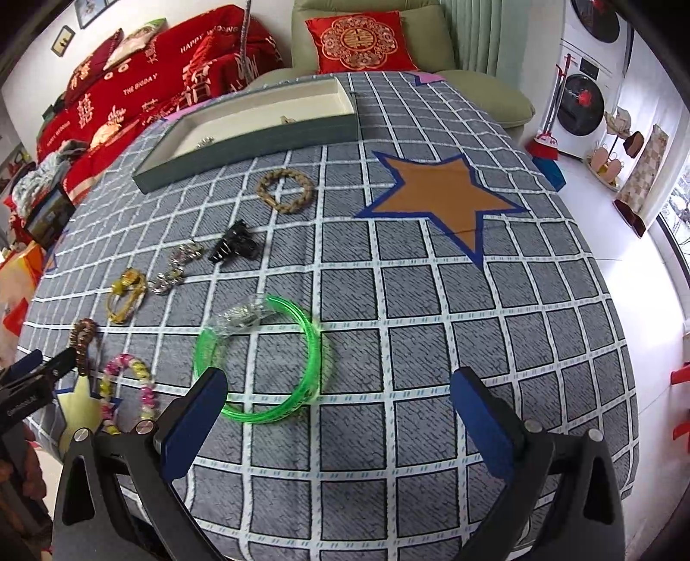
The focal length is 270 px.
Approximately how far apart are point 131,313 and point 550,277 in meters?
0.333

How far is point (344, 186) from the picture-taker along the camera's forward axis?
21.2cm

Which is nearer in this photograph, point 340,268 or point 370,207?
point 340,268

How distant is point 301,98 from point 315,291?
379 mm

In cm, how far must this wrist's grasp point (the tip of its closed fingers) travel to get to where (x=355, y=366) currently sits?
1.3

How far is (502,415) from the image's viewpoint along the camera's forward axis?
0.221 ft

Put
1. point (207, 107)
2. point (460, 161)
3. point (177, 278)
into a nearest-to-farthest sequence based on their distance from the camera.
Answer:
1. point (177, 278)
2. point (460, 161)
3. point (207, 107)

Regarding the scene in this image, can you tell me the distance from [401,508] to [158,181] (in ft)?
1.259

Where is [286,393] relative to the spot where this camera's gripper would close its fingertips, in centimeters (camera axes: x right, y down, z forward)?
(-2.9, 1.6, 0.5)

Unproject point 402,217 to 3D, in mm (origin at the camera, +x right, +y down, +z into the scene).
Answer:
(49, -58, 189)

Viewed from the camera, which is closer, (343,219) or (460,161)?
(343,219)

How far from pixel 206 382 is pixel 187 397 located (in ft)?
0.036

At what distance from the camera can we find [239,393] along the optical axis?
5.33 inches

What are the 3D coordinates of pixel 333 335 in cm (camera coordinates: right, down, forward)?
(-0.3, 2.3, 14.8)

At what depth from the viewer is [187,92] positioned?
2.159 feet

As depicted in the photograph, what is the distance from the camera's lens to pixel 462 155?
0.233 m

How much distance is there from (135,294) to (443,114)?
0.432 m

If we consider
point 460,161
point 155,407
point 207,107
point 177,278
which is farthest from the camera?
point 207,107

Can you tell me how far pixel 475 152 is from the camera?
238mm

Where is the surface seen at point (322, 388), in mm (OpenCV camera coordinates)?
(-8, 49, 134)

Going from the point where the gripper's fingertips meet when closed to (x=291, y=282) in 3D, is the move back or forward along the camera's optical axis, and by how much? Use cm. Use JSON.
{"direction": "forward", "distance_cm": 3.9}

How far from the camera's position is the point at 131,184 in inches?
11.35

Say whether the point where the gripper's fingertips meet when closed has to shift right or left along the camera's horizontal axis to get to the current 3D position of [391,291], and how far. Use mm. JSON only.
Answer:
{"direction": "right", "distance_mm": 32}

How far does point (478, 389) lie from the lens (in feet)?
0.272

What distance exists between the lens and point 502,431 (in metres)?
0.061

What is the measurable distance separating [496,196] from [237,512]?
0.996 feet
